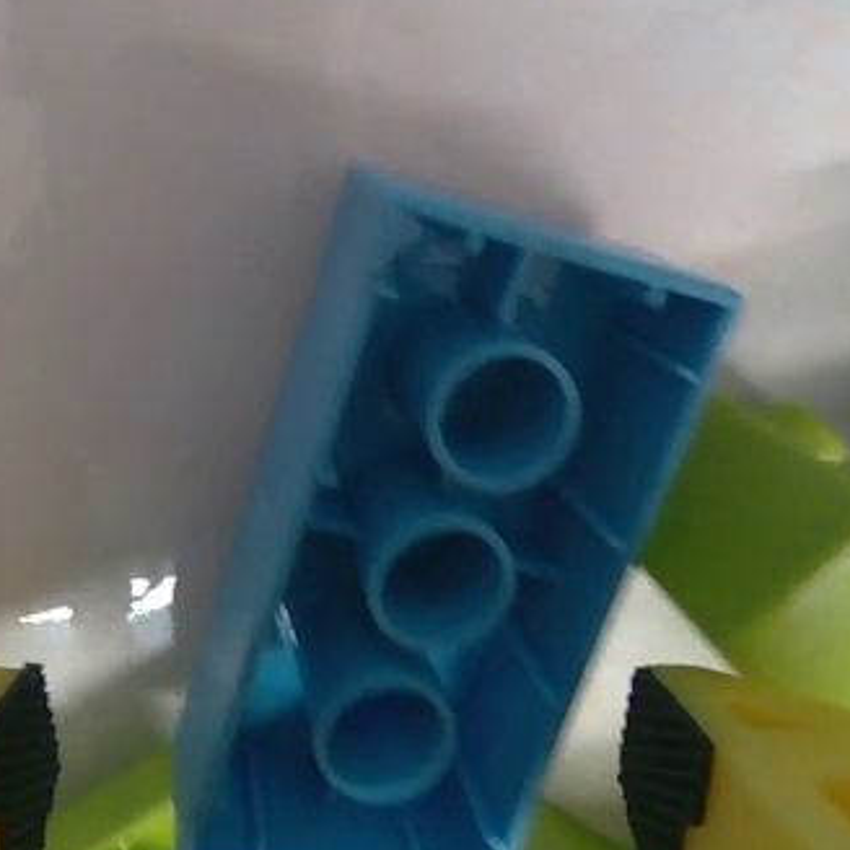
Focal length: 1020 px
Input: Up or down, going by the wrist camera, to point the end effector at the blue brick located at [447, 574]? Format: JSON
Output: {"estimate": "up"}
Input: State whether the blue brick located at [447, 574] appears left or right of the gripper. Format: JSON
Output: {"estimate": "right"}
